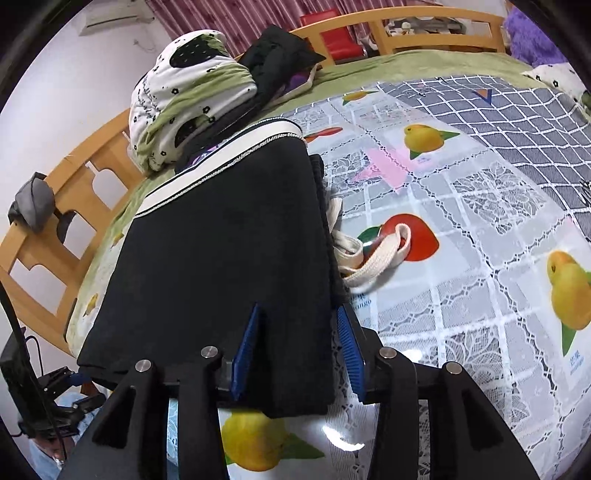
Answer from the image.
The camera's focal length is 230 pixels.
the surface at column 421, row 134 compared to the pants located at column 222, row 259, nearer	The pants located at column 222, row 259.
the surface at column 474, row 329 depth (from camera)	10.0 cm.
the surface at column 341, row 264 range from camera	15.2 cm.
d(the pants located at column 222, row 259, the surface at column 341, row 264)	8.3 cm.
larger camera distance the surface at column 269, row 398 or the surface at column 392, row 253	The surface at column 392, row 253.
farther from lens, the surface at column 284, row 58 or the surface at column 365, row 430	The surface at column 284, row 58.
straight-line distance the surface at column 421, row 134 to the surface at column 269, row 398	31.1 cm.
